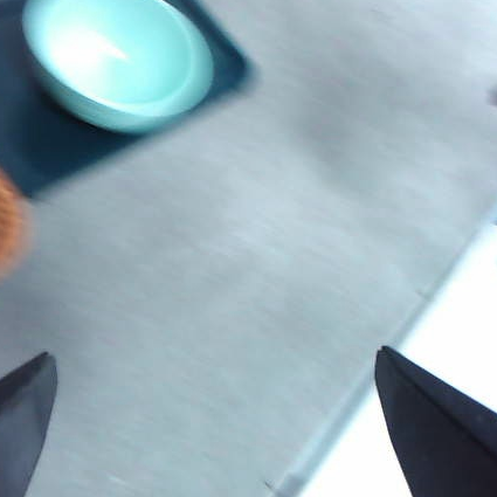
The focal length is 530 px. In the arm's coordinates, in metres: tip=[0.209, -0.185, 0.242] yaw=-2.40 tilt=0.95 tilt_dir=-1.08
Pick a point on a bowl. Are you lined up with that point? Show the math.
Bowl: at (119, 57)
Going straight down, the gripper lands at: (93, 484)
Error right in the image: about -0.020 m (as if seen from straight overhead; perspective puts the point's pixel right of the landing spot)
Error up in the image: about 0.311 m
Image right, in the arm's axes = (cos(yaw), sin(yaw)) = (cos(-2.40), sin(-2.40)) = (-0.737, -0.675)
Image up, in the arm's axes = (-sin(yaw), cos(yaw)) = (0.675, -0.737)
Move = error right * image right + error up * image up = -0.020 * (-0.737, -0.675) + 0.311 * (0.675, -0.737) = (0.225, -0.216) m
New position = tip + move = (0.209, -0.185) + (0.225, -0.216) = (0.434, -0.401) m
Length of the move = sqrt(0.225^2 + (-0.216)^2) = 0.312 m
Lined up (within 0.02 m)? 0.312 >= 0.02, so no
